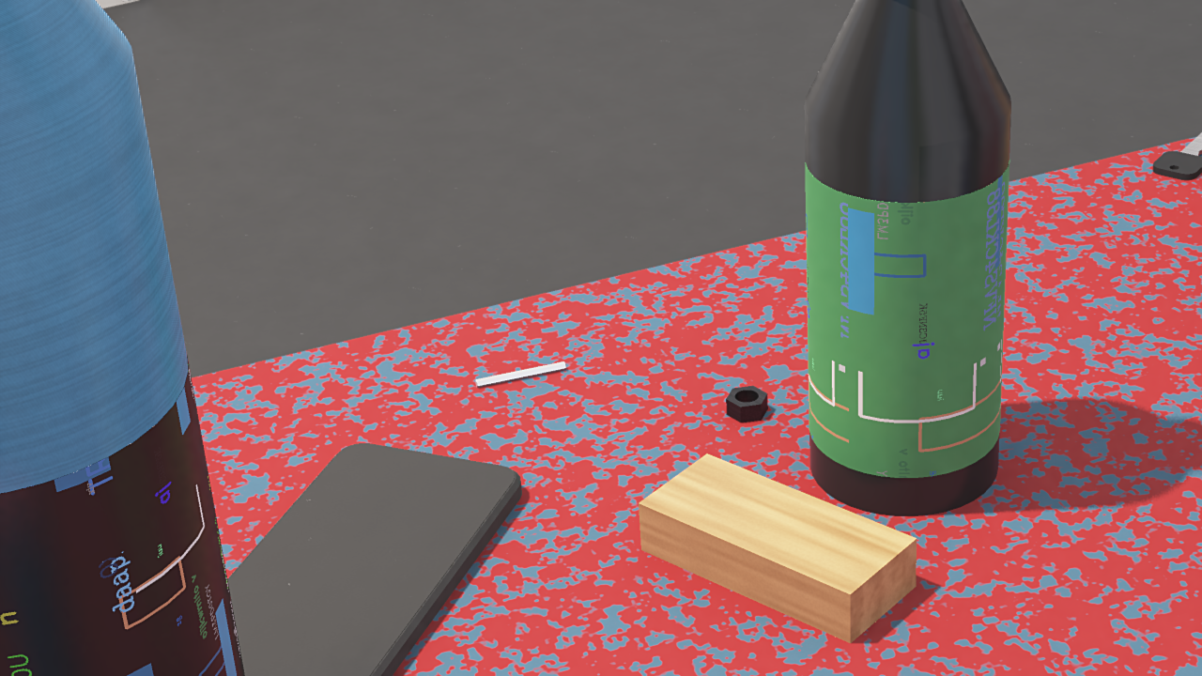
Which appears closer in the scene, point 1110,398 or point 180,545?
point 180,545

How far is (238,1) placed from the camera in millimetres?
2876

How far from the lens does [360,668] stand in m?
0.644

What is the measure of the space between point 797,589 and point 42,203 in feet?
0.962

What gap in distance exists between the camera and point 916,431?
2.267 feet

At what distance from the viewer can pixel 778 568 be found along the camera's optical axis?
660 mm

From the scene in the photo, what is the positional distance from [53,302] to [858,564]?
0.288 m

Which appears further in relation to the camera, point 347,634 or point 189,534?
point 347,634

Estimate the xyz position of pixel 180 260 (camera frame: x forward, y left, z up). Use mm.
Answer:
(2245, 430, 79)

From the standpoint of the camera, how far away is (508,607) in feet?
2.226

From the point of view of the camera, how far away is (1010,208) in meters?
0.889

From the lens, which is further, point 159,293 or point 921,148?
point 921,148

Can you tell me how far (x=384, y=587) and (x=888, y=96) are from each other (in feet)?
0.703

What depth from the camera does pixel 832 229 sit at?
26.34 inches

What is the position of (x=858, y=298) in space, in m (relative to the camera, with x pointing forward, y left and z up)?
(0.673, -0.079, 0.012)

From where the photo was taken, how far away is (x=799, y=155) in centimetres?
237.1

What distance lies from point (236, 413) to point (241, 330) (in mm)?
1339
